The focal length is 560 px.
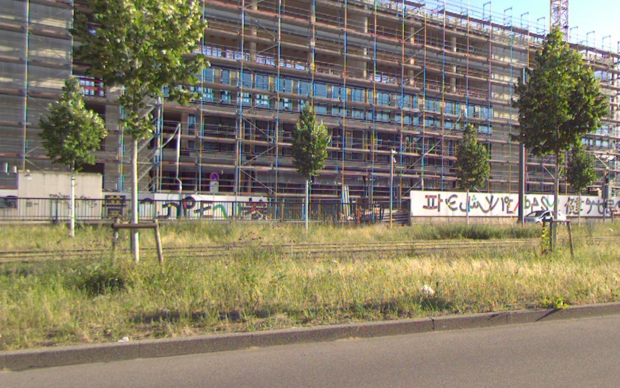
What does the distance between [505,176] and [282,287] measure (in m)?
54.1

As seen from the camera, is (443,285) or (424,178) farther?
(424,178)

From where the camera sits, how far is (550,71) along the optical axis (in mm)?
13261

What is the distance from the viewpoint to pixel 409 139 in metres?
54.7

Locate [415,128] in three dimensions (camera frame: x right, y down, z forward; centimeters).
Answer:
(1017, -597, 5292)

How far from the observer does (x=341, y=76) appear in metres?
49.6

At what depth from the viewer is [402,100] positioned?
54651mm

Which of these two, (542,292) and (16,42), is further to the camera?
(16,42)

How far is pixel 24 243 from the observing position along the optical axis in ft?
60.9

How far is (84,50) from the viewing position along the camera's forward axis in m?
9.35

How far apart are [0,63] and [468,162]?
31.5m

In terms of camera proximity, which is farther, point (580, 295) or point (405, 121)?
point (405, 121)

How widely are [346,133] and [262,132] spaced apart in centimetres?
840

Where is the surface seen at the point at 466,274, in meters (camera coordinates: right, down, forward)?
(2.64, 1.30, 9.20)

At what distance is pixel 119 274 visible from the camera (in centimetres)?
874

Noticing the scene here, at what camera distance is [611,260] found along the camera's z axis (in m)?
11.6

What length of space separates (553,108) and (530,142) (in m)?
0.96

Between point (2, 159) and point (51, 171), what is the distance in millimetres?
6637

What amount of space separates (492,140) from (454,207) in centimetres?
1481

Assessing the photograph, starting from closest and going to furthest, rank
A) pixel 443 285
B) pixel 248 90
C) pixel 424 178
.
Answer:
pixel 443 285
pixel 248 90
pixel 424 178

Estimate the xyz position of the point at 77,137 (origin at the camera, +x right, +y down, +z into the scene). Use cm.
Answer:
(-875, -208, 2279)

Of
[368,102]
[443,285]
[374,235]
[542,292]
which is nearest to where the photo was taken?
[542,292]

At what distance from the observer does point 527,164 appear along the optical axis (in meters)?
61.7
